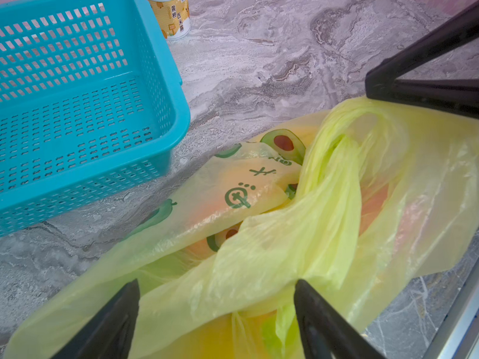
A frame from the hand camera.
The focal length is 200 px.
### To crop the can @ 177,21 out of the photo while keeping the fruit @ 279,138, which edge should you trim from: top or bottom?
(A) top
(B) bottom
A

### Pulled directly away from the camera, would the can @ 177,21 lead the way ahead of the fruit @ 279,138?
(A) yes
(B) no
A

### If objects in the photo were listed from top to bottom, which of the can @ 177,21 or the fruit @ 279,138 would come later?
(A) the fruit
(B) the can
A

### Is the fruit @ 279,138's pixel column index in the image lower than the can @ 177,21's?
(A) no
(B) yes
A

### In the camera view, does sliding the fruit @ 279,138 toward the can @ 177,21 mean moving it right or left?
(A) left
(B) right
A

